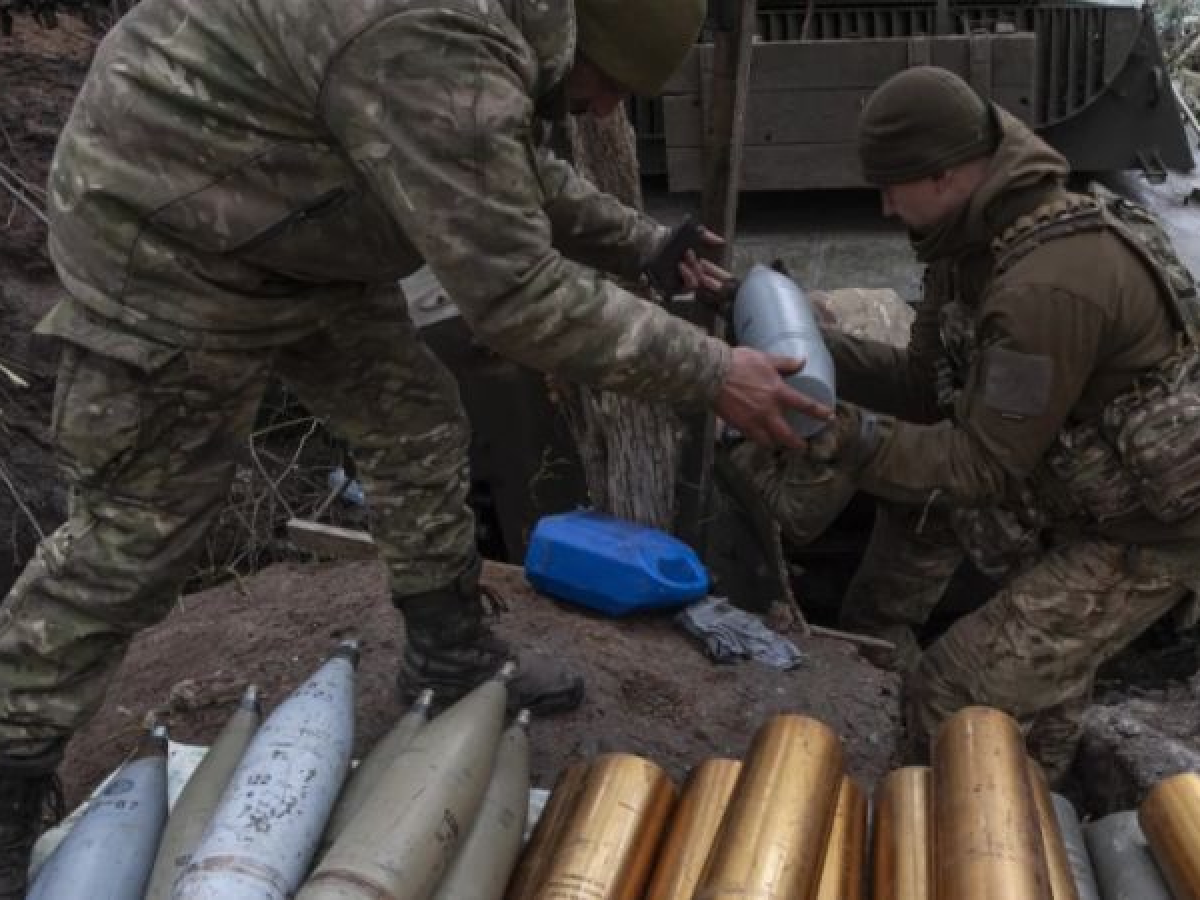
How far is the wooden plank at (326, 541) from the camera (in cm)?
426.2
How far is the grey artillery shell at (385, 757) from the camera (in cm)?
251.6
